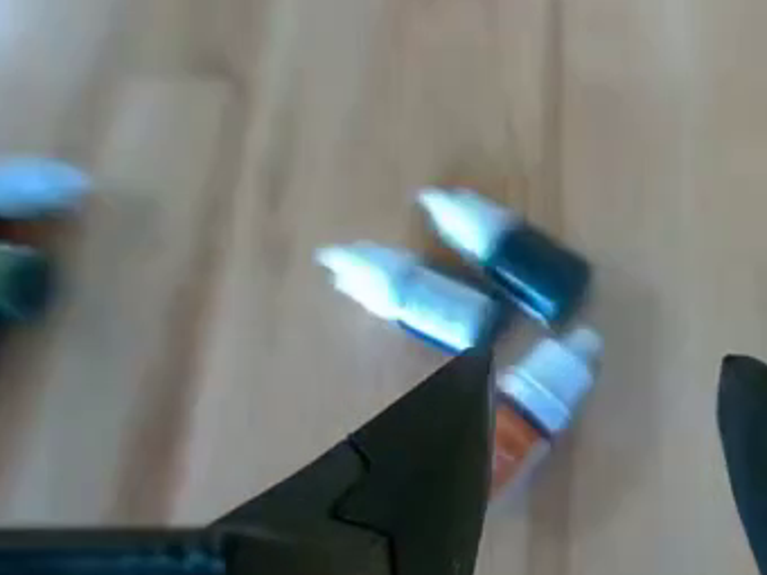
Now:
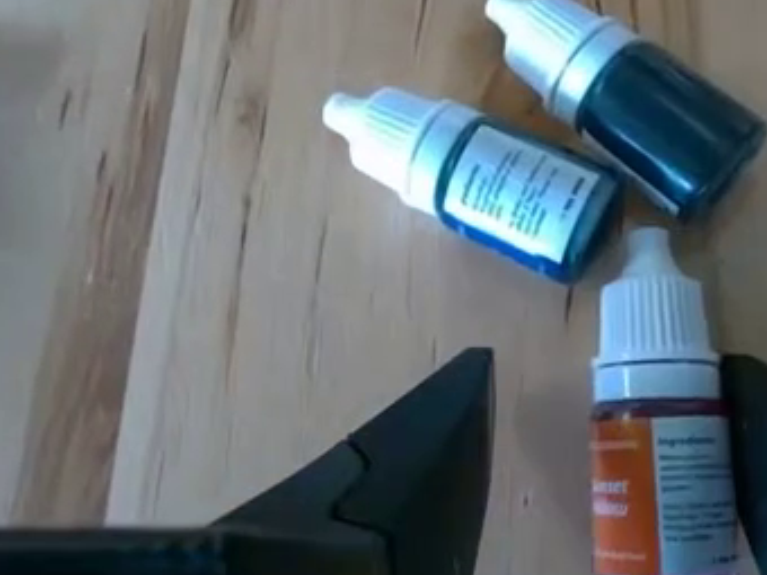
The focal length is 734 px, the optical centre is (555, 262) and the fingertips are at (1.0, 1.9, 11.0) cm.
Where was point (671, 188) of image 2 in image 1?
[540, 307]
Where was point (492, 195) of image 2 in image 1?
[426, 309]
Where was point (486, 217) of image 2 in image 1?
[422, 322]
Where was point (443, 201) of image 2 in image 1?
[394, 312]
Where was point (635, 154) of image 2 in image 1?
[517, 287]
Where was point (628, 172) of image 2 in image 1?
[512, 298]
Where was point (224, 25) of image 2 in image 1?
[265, 198]
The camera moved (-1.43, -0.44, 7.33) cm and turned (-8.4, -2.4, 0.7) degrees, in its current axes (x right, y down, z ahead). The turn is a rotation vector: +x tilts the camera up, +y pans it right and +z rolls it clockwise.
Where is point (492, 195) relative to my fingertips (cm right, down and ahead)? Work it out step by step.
Same point in image 1: (426, 309)
Lens distortion: small
With the camera's turn undone = (426, 309) rotated by (8.4, 2.4, -0.7) degrees = (457, 203)
Parallax in x = 457 − 492 = -35 px
Pixels from centre = 457 − 555 = -98 px
Depth = (focal length × move right − pixels from centre × move ahead) ÷ parallax = (734 × (-1.43) − (-98) × 7.33) ÷ (-35) = (-1049.62 − (-718.34)) ÷ (-35) = -331.28 ÷ (-35) = 9.5 cm
Right of the camera = (x − centre x) × depth ÷ focal length = (492 − 555) × 9.5 ÷ 734 = -0.8 cm
Down from the camera = (y − centre y) × depth ÷ focal length = (195 − 262) × 9.5 ÷ 734 = -0.9 cm
Offset = (right, down, depth) − fingertips = (-0.8, -0.9, 9.5) − (1.0, 1.9, 11.0) = (-1.8, -2.8, -1.5) cm
Is that point where the fingertips would close? no
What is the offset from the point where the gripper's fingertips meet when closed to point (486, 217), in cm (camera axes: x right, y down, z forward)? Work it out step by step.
Same point in image 1: (422, 322)
Lens distortion: small
With the camera's turn undone = (422, 322) rotated by (8.4, 2.4, -0.7) degrees = (454, 216)
Parallax in x = 454 − 486 = -32 px
Pixels from centre = 454 − 555 = -101 px
Depth = (focal length × move right − pixels from centre × move ahead) ÷ parallax = (734 × (-1.43) − (-101) × 7.33) ÷ (-32) = (-1049.62 − (-740.33)) ÷ (-32) = -309.29 ÷ (-32) = 9.7 cm
Right of the camera = (x − centre x) × depth ÷ focal length = (486 − 555) × 9.7 ÷ 734 = -0.9 cm
Down from the camera = (y − centre y) × depth ÷ focal length = (217 − 262) × 9.7 ÷ 734 = -0.6 cm
Offset = (right, down, depth) − fingertips = (-0.9, -0.6, 9.7) − (1.0, 1.9, 11.0) = (-1.9, -2.5, -1.3) cm
Is that point where the fingertips would close? no
